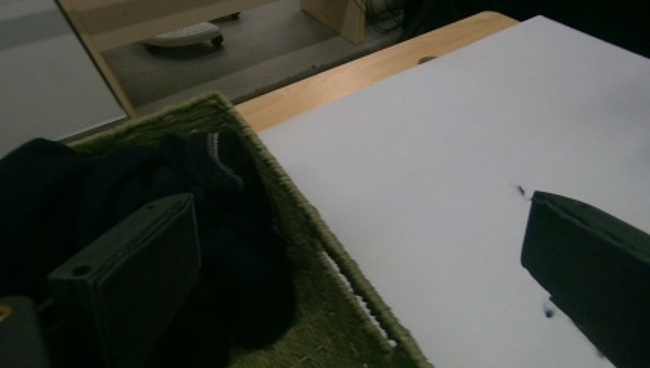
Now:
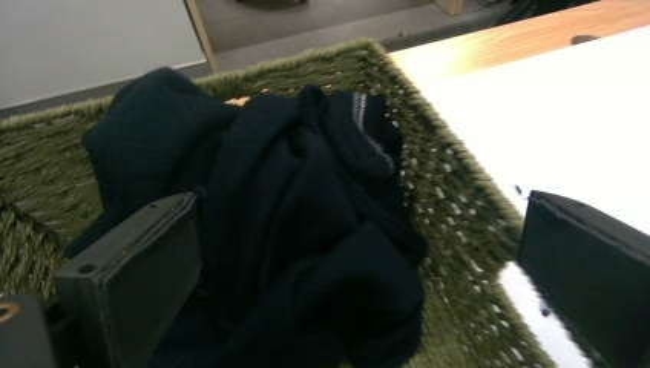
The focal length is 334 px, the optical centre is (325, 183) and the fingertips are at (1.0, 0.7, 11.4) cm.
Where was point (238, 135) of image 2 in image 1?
[95, 180]
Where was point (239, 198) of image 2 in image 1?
[101, 225]
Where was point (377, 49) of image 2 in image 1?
[222, 98]
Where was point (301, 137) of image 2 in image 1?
[154, 174]
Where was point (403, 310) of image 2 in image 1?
[250, 284]
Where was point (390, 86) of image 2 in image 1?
[236, 124]
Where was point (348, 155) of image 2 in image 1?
[201, 181]
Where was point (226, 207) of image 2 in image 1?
[90, 233]
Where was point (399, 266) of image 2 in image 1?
[242, 254]
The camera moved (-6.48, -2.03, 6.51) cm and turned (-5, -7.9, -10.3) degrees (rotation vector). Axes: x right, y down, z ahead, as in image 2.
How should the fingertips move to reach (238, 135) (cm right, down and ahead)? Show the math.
Match in image 1: (95, 180)
Lens distortion: small
Without the rotation = (95, 180) rotated by (5, 7.9, 10.3) degrees = (162, 118)
Shift in x = 162 - 238 = -76 px
Pixels from centre = 162 - 325 = -163 px
Depth = (focal length * move right - pixels from centre * move ahead) / shift = (334 * (-6.48) - (-163) * 6.51) / (-76) = (-2164.32 - (-1061.13)) / (-76) = -1103.19 / (-76) = 14.5 cm
Right of the camera = (x - centre x) * depth / focal length = (238 - 325) * 14.5 / 334 = -3.8 cm
Down from the camera = (y - centre y) * depth / focal length = (135 - 183) * 14.5 / 334 = -2.1 cm
From the fingertips = (right, down, depth) - fingertips = (-3.8, -2.1, 14.5) - (1.0, 0.7, 11.4) = (-4.8, -2.8, 3.1) cm
Is that point where the fingertips would close? no
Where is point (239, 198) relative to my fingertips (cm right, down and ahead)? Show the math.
Match in image 1: (101, 225)
Lens distortion: small
Without the rotation = (101, 225) rotated by (5, 7.9, 10.3) degrees = (162, 160)
Shift in x = 162 - 239 = -77 px
Pixels from centre = 162 - 325 = -163 px
Depth = (focal length * move right - pixels from centre * move ahead) / shift = (334 * (-6.48) - (-163) * 6.51) / (-77) = (-2164.32 - (-1061.13)) / (-77) = -1103.19 / (-77) = 14.3 cm
Right of the camera = (x - centre x) * depth / focal length = (239 - 325) * 14.3 / 334 = -3.7 cm
Down from the camera = (y - centre y) * depth / focal length = (198 - 183) * 14.3 / 334 = 0.6 cm
From the fingertips = (right, down, depth) - fingertips = (-3.7, 0.6, 14.3) - (1.0, 0.7, 11.4) = (-4.7, -0.1, 2.9) cm
Is that point where the fingertips would close? no
